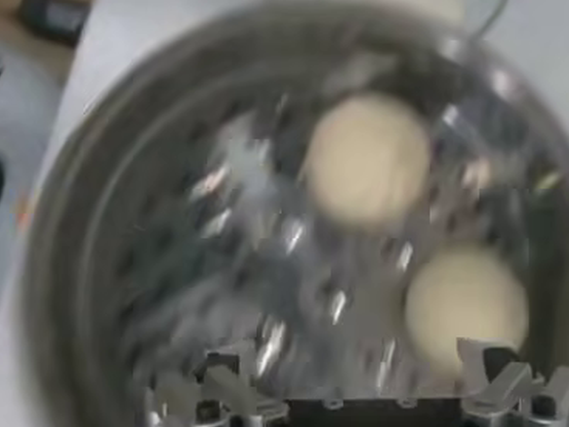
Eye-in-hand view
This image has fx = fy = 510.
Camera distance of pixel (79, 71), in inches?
That's 18in.

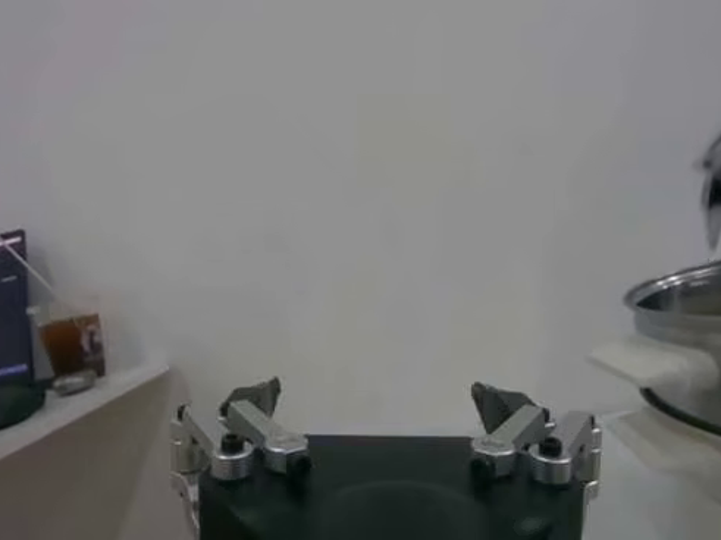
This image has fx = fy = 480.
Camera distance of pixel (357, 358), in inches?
That's 29in.

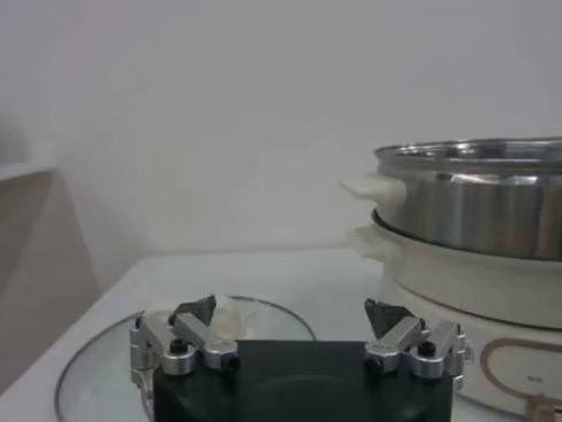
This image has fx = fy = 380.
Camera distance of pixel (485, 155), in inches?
That's 19in.

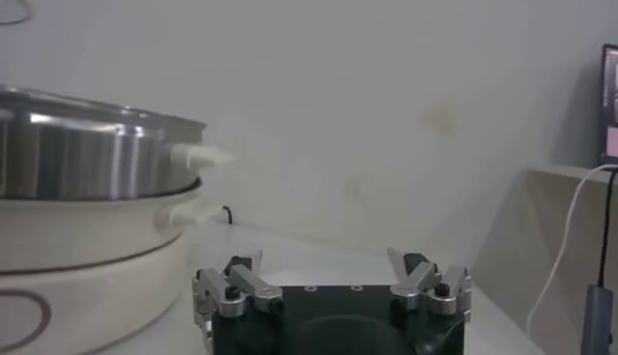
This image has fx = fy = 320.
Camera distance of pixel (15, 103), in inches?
That's 8in.

